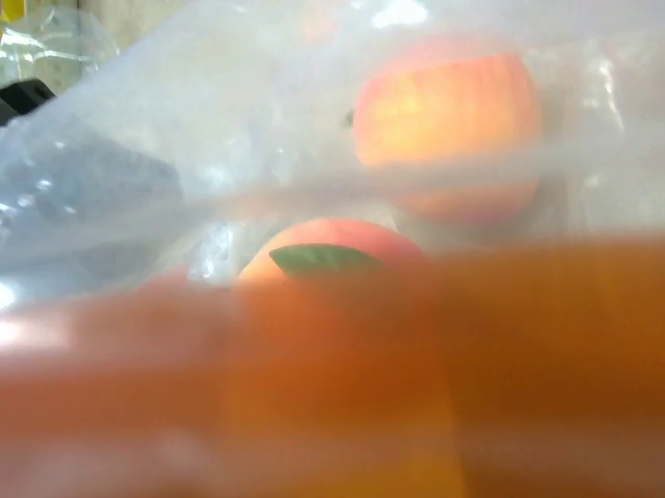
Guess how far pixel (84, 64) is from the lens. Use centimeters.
39.2cm.
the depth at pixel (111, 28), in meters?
0.380m.
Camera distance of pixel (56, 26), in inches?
15.1in.
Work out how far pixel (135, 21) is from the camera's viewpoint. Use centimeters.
35.7cm.
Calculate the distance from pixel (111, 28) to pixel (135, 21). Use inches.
1.6in.
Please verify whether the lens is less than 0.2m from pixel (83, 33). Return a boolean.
False
